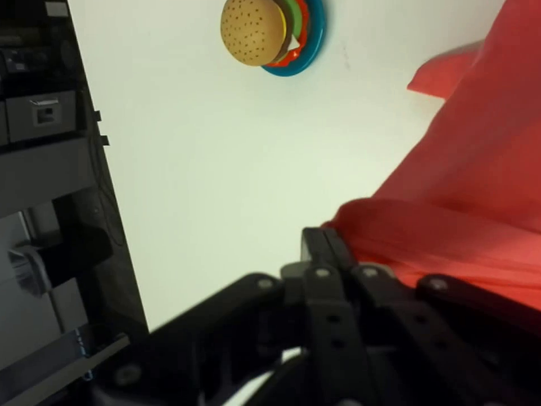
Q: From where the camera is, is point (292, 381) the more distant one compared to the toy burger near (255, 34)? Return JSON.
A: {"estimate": false}
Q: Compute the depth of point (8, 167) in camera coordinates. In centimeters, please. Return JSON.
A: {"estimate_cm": 183.2}
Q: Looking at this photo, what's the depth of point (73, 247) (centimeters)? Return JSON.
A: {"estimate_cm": 219.6}
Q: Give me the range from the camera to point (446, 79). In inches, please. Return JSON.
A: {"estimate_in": 12.6}
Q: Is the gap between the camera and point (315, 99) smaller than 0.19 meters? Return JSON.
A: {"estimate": false}
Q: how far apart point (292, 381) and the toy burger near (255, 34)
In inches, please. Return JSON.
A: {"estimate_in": 13.3}
